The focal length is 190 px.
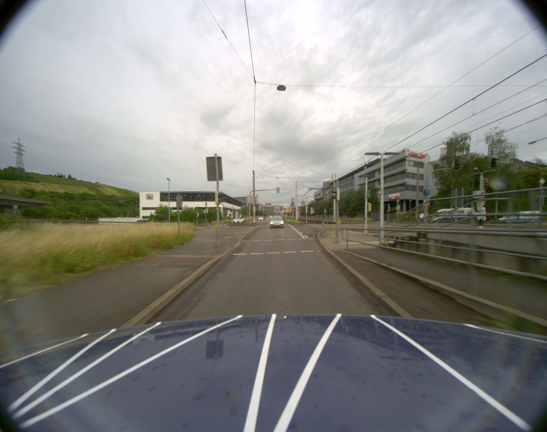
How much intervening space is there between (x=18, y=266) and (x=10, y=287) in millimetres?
1000

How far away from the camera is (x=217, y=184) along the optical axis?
32.2 feet

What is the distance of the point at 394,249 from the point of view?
743 centimetres

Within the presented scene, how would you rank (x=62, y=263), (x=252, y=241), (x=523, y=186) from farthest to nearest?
(x=523, y=186) > (x=252, y=241) > (x=62, y=263)

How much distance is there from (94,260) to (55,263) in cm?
98

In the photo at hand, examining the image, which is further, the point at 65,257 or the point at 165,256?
the point at 165,256

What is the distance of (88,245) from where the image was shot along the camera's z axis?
6.49 m

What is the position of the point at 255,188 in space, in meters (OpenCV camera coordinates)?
(-4.29, -6.86, 43.78)

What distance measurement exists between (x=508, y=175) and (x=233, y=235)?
2076 inches

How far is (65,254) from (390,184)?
231 feet

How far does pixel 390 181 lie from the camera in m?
60.5

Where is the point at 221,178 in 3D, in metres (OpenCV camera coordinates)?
(-2.75, -2.07, 10.03)

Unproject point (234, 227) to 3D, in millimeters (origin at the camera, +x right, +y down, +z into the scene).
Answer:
(-5556, 1307, 26503)

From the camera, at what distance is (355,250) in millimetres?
8312

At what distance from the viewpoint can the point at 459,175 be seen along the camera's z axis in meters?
40.1

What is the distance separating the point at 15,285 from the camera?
3.73 meters

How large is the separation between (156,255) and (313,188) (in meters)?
37.6

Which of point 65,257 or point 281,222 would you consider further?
point 281,222

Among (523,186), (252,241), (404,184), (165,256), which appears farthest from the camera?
(404,184)

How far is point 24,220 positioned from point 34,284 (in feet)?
52.1

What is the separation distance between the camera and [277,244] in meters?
10.9

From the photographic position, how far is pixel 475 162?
3819 centimetres

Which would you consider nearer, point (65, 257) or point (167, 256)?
point (65, 257)
